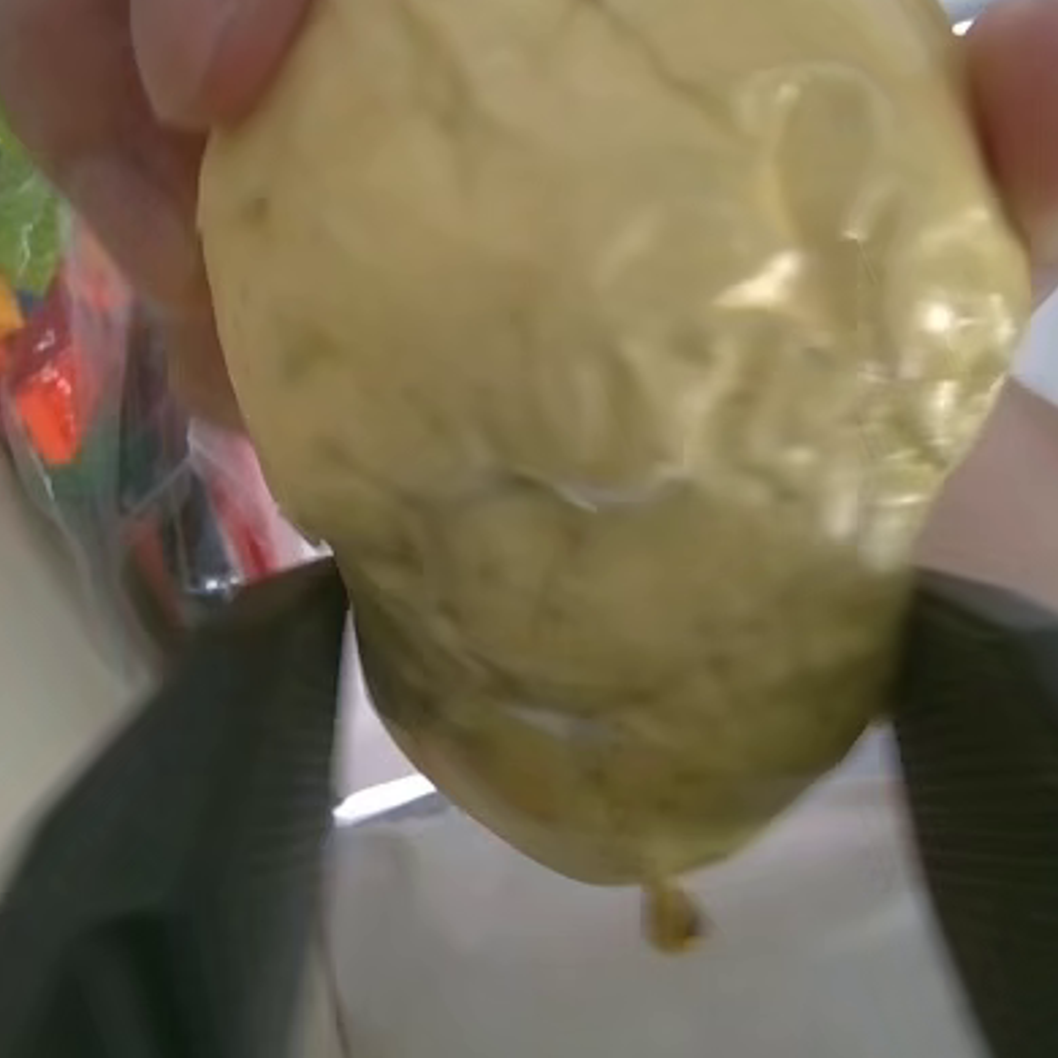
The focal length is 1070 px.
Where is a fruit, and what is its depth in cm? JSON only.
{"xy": [592, 367], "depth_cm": 6.8}
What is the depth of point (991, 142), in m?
0.08
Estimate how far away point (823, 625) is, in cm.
8.1
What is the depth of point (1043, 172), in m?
0.08
